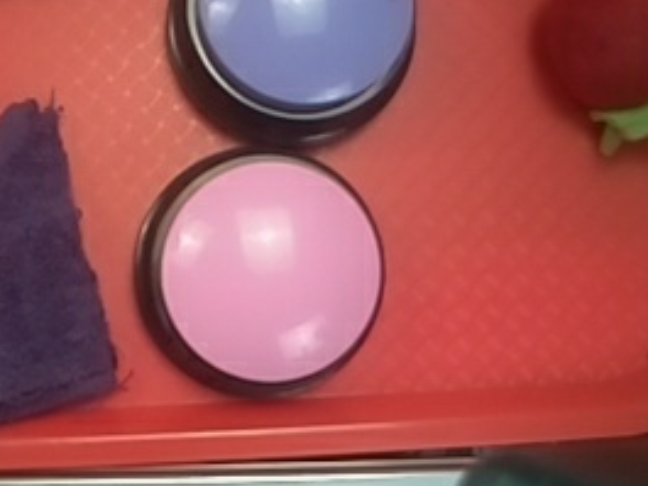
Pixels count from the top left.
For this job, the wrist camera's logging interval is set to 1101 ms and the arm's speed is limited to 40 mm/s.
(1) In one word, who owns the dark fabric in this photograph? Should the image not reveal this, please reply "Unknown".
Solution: Unknown
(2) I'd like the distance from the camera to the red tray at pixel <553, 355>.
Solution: About 31.0 cm
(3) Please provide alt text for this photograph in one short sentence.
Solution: A pink dome button and a blue dome button rest on a red tray, with a dark purple cloth on the left and a red object with a green part on the right.
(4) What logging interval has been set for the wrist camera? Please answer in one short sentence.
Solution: The logging interval is set to 1101 ms.
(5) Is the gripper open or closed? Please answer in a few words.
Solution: Cannot be determined from this view.
